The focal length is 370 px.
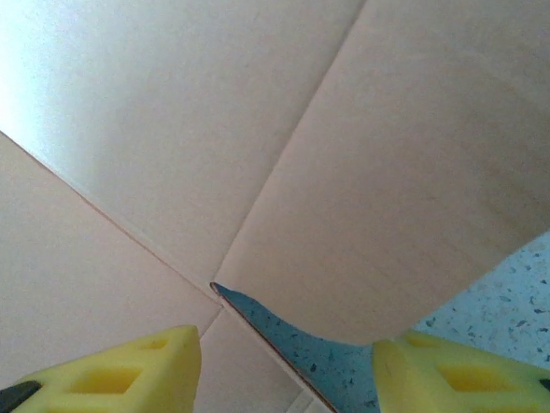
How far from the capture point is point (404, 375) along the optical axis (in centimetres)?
7.0

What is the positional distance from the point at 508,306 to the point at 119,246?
14.6 centimetres

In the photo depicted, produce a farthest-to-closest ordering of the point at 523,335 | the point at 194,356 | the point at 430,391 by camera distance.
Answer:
the point at 523,335 → the point at 194,356 → the point at 430,391

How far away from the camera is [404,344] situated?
77 millimetres

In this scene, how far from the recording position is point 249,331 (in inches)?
5.30

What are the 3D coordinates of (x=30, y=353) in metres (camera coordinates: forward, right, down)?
(0.141, -0.095, 0.057)

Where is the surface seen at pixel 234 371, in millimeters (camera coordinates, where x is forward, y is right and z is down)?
(134, -15, 60)

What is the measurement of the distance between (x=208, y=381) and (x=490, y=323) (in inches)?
4.09

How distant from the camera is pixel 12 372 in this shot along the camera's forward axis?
141 millimetres

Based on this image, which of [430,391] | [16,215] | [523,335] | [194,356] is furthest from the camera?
[16,215]

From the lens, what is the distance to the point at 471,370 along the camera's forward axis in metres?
0.070

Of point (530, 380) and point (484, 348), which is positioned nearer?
point (530, 380)

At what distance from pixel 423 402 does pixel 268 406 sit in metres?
0.084

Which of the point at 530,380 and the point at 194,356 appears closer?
the point at 530,380

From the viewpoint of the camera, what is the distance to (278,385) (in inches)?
5.18

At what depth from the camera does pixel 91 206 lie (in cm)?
14.6

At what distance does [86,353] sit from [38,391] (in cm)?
8.7

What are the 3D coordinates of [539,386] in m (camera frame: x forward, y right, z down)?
(0.060, 0.045, 0.030)

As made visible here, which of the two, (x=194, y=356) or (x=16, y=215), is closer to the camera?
(x=194, y=356)

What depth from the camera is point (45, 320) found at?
142mm

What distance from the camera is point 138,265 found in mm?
141

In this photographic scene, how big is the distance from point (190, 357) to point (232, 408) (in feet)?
0.194

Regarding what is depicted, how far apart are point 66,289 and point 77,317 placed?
12mm
